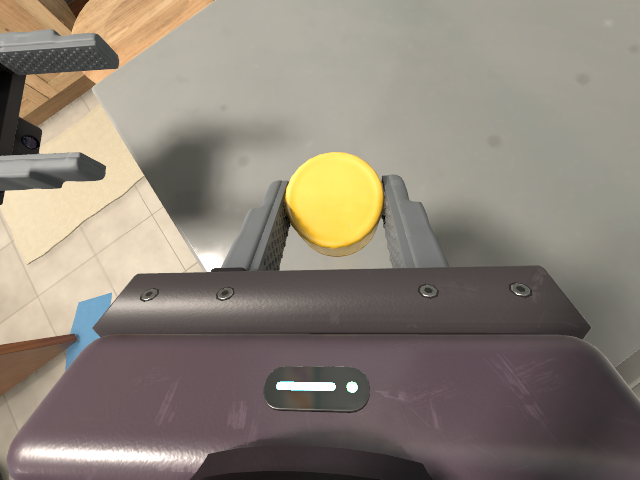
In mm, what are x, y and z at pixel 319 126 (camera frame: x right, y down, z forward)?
(-1, -130, 335)

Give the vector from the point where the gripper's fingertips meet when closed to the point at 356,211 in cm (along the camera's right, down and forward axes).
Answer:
(0.9, 1.2, -2.3)

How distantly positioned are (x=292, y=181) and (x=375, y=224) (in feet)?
0.150

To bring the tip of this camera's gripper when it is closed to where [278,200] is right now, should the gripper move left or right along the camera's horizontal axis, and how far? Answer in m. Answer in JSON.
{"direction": "left", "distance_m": 0.028}

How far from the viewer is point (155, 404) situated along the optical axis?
53mm

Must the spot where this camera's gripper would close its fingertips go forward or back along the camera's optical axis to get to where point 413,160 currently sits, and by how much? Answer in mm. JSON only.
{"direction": "forward", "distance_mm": 155}

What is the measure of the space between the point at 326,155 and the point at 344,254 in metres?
0.055

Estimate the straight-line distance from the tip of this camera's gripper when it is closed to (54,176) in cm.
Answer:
17.2

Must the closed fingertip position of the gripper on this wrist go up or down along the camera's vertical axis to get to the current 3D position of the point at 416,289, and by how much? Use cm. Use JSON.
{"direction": "down", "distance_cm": 3.7}

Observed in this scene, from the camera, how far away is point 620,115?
30.2 centimetres

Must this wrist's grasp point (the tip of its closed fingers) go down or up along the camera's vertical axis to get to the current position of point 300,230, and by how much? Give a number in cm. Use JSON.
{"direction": "down", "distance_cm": 2.1}

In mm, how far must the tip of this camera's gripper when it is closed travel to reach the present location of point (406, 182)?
177

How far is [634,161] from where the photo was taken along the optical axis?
293 mm

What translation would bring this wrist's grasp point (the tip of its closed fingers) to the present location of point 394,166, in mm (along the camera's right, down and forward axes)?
(72, -54, 156)

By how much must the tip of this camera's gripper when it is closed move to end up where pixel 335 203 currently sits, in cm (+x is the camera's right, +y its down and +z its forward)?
(-0.1, 0.8, -2.1)

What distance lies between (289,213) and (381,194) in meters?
0.045

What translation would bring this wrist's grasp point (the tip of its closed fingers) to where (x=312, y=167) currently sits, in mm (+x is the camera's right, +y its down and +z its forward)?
(-12, -11, -17)

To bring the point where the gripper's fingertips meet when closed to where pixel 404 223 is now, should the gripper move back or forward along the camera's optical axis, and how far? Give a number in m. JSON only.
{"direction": "back", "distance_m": 0.046}

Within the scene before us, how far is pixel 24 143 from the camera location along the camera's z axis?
22.4cm

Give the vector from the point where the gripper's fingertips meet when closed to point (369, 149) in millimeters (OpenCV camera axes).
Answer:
(46, -75, 162)
